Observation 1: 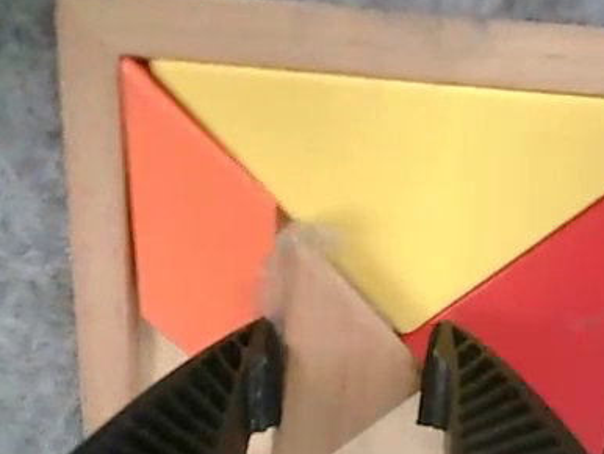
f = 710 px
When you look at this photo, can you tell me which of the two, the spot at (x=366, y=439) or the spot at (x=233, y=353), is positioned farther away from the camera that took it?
spot at (x=366, y=439)
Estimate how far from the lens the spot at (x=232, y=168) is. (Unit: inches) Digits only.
5.2
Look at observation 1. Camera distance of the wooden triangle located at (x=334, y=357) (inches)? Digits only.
5.2
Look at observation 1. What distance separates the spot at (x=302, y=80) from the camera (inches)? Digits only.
4.9
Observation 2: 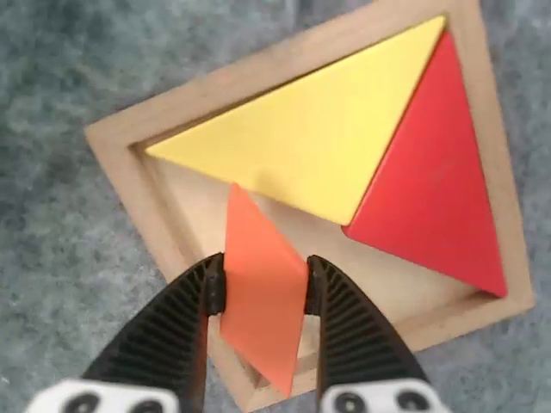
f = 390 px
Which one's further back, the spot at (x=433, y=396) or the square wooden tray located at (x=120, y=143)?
square wooden tray located at (x=120, y=143)
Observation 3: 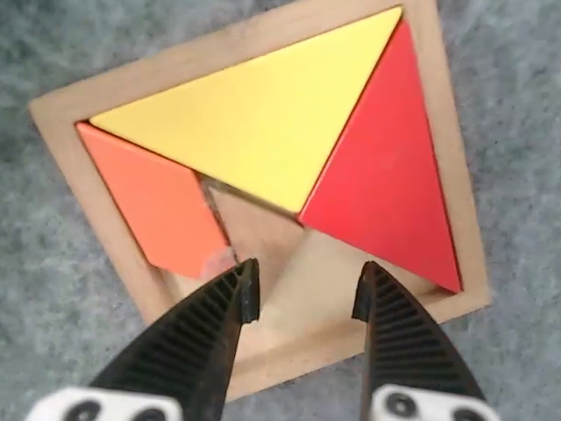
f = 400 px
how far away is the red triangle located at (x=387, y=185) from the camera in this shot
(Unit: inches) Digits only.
5.4
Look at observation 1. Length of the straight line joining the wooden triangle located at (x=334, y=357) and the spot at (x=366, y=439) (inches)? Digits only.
1.9
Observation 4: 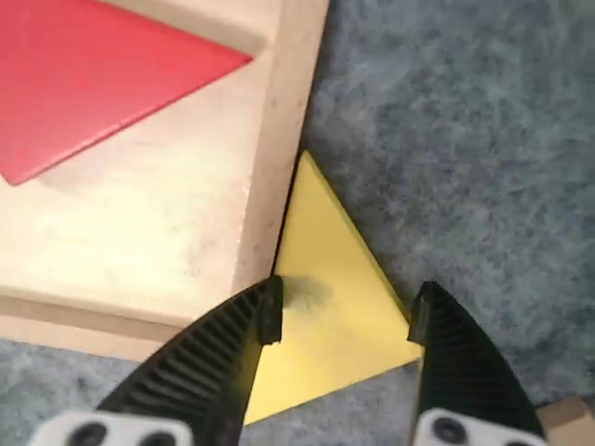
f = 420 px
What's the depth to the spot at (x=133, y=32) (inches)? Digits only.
3.9
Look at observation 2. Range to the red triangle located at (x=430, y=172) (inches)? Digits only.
5.2
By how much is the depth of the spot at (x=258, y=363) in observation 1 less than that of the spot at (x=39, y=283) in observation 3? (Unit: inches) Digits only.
1.2
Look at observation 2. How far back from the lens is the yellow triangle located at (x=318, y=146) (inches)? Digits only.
5.0
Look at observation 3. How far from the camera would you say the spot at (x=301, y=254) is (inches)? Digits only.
6.0
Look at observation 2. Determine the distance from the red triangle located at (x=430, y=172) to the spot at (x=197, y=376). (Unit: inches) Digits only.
3.8
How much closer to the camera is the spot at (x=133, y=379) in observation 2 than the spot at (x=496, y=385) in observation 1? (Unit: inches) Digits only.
1.2
